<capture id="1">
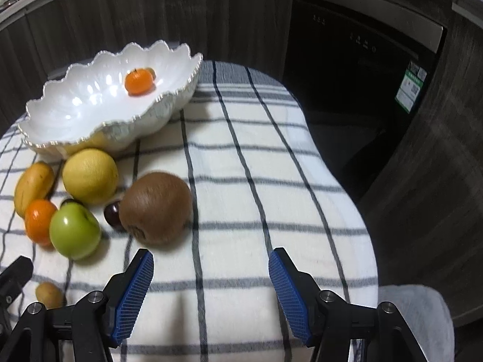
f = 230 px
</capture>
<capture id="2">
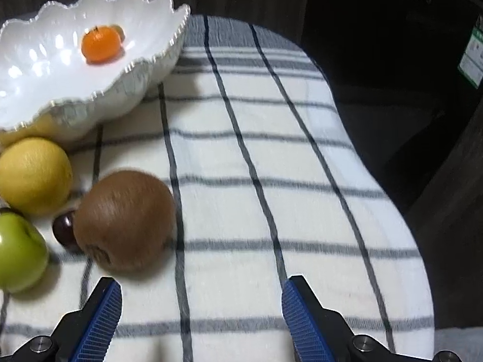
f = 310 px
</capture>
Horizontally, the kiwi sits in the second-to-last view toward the left.
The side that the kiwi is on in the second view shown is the left.
